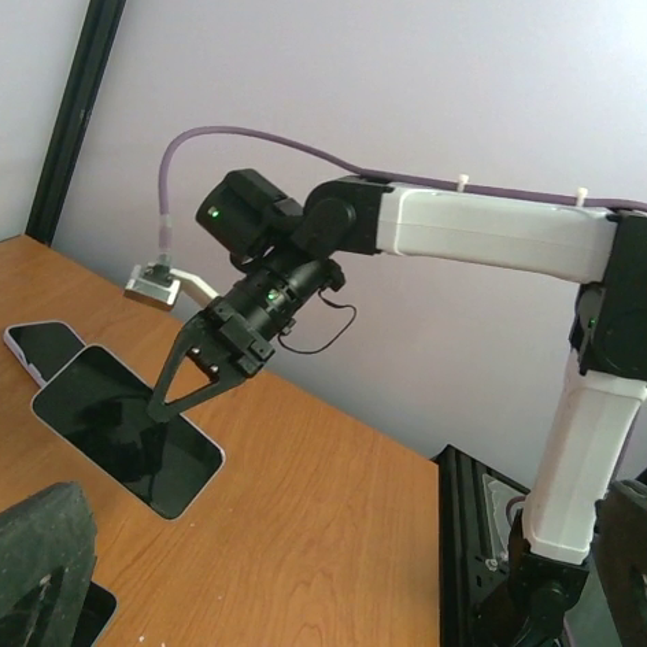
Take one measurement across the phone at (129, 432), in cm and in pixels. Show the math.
Physical size ≈ 14.5 cm
Endpoints: (59, 372), (199, 492)
Size in the image = √((199 - 59)² + (492 - 372)²) = 184 px
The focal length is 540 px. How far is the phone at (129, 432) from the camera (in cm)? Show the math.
Distance from the camera = focal length · physical size / size in the image = 540 · 14.5 / 184 = 42.6 cm
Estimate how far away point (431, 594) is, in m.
0.592
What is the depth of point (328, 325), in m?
0.816
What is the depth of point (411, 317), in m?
0.789
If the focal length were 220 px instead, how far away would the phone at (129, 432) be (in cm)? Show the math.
Distance from the camera = focal length · physical size / size in the image = 220 · 14.5 / 184 = 17.3 cm
